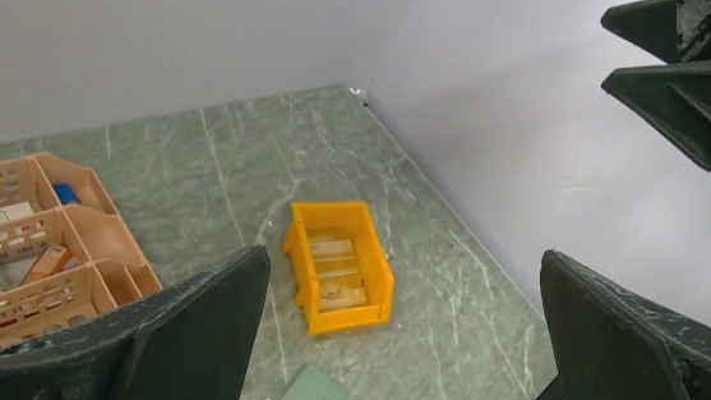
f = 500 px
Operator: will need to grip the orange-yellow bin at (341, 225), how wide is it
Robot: I'd put it at 13 cm.
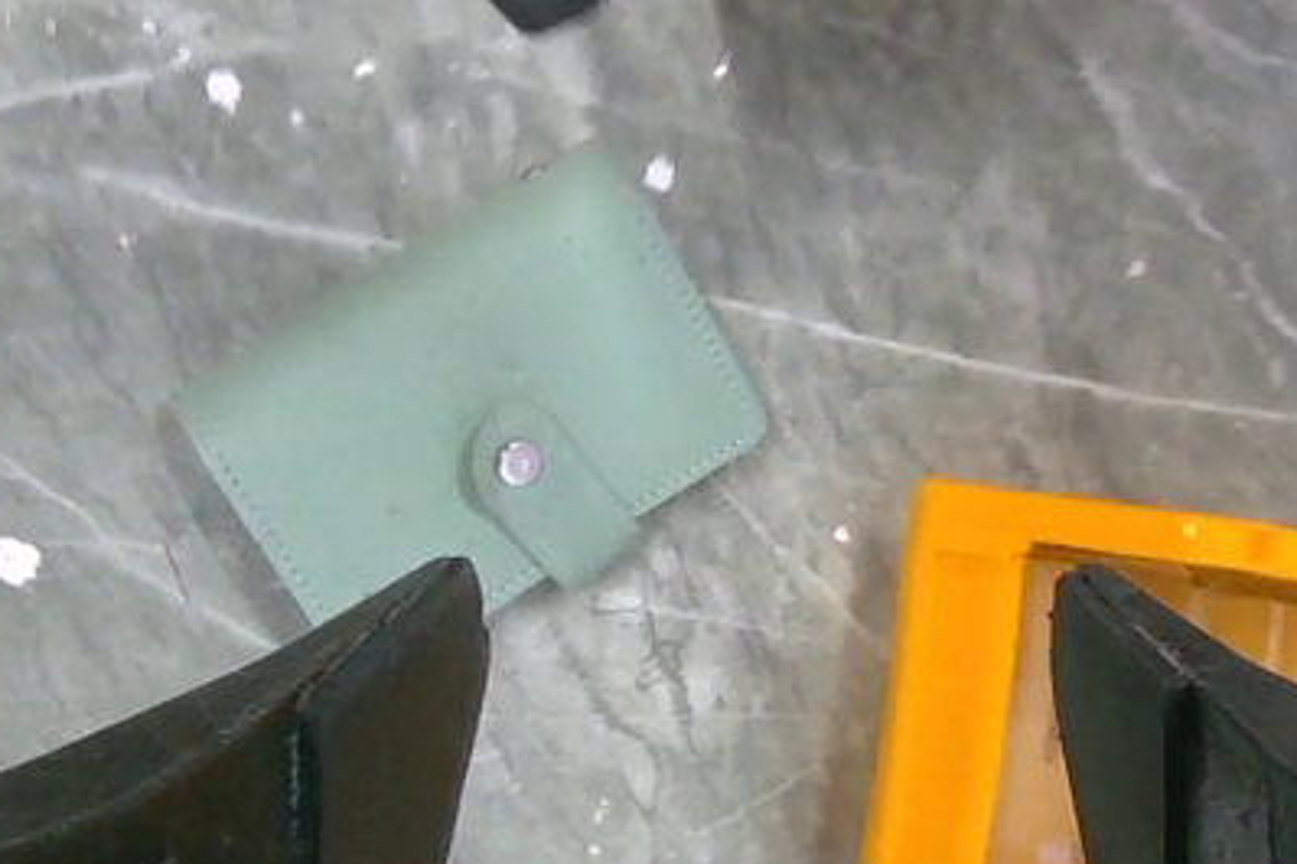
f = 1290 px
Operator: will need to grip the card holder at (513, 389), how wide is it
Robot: I'd put it at 11 cm.
